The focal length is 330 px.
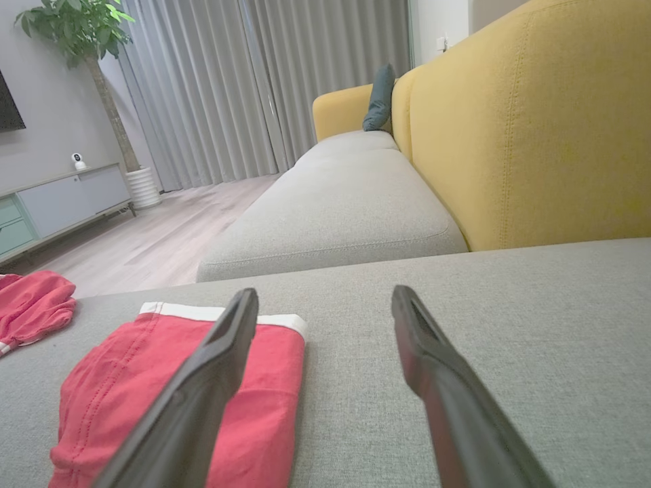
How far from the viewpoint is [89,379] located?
0.212 m

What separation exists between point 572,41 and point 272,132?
361.0 centimetres

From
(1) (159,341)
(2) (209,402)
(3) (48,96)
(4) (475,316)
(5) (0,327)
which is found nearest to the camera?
(2) (209,402)

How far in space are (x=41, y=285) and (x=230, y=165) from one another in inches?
145.02

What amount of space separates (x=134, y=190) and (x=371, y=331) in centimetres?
356.9

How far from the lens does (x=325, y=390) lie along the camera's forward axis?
0.800 ft

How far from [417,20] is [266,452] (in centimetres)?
337.1

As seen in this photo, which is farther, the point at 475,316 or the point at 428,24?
the point at 428,24

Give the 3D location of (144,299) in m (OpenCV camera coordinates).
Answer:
(-0.262, 0.081, 0.472)

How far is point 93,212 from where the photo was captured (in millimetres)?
2633

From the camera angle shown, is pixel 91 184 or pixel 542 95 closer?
pixel 542 95

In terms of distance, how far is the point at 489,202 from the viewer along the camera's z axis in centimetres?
56.4

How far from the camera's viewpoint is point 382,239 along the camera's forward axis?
24.86 inches

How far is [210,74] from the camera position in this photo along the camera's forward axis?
11.901ft

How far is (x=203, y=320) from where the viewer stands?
276 millimetres

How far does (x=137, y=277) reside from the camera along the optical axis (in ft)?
5.330

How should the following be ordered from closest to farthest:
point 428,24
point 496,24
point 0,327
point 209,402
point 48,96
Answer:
point 209,402
point 0,327
point 496,24
point 428,24
point 48,96

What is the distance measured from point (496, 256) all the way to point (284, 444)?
341 mm

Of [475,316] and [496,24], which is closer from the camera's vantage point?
[475,316]

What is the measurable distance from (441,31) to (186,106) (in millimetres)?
2808

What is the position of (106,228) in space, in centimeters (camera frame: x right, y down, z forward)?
(-189.9, -13.3, 286.3)

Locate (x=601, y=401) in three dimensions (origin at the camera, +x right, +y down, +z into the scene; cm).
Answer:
(17.2, 9.8, 19.8)

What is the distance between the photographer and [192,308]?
0.289 meters
